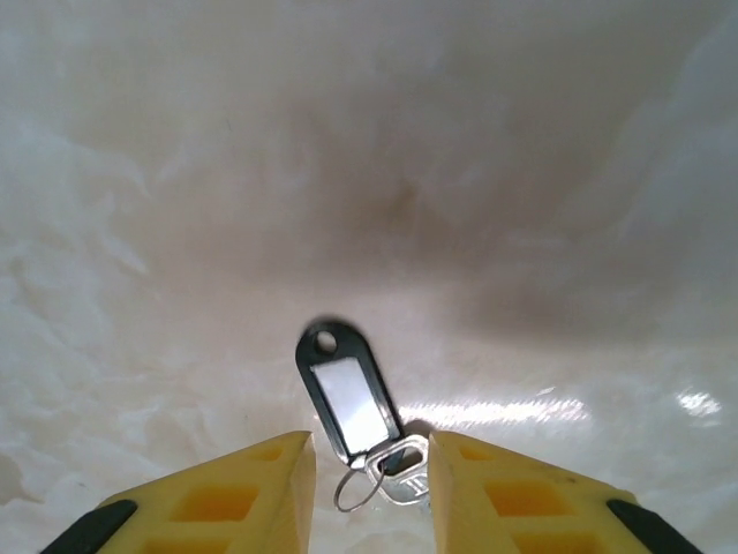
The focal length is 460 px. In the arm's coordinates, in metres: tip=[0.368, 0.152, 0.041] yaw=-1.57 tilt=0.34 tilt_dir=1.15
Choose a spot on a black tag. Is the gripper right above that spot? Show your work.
Black tag: pixel (353, 399)
Spot straight below the gripper: (409, 375)
Offset right in the picture ≈ -0.016 m
Offset up in the picture ≈ -0.010 m
Picture right, in the arm's axes = (cos(yaw), sin(yaw)) = (cos(-1.57), sin(-1.57)) = (0.001, -1.000)
Picture up, in the arm's axes = (-sin(yaw), cos(yaw)) = (1.000, 0.001)
Move = offset right * picture right + offset up * picture up = -0.016 * (0.001, -1.000) + (-0.010) * (1.000, 0.001) = (-0.010, 0.016) m
New position = tip + move = (0.368, 0.152) + (-0.010, 0.016) = (0.358, 0.168) m
Length of the move = sqrt((-0.010)^2 + 0.016^2) = 0.019 m
Lined up (within 0.02 m)? 0.019 < 0.02, so yes
